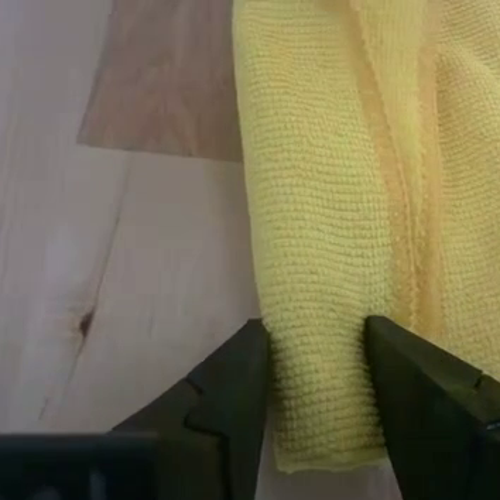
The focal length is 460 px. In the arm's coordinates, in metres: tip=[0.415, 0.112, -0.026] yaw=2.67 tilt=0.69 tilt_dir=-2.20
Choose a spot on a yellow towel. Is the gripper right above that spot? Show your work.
Yellow towel: pixel (483, 134)
Going straight down, the gripper lands at: (314, 333)
Offset right in the image: about 0.040 m
Offset up in the image: about 0.049 m
Image right, in the arm's axes = (cos(yaw), sin(yaw)) = (cos(2.67), sin(2.67)) = (-0.891, 0.454)
Image up, in the arm's axes = (-sin(yaw), cos(yaw)) = (-0.454, -0.891)
Move = offset right * image right + offset up * image up = 0.040 * (-0.891, 0.454) + 0.049 * (-0.454, -0.891) = (-0.058, -0.025) m
New position = tip + move = (0.415, 0.112) + (-0.058, -0.025) = (0.357, 0.087) m
Length of the move = sqrt((-0.058)^2 + (-0.025)^2) = 0.063 m
Lined up (within 0.02 m)? 0.063 >= 0.02, so no
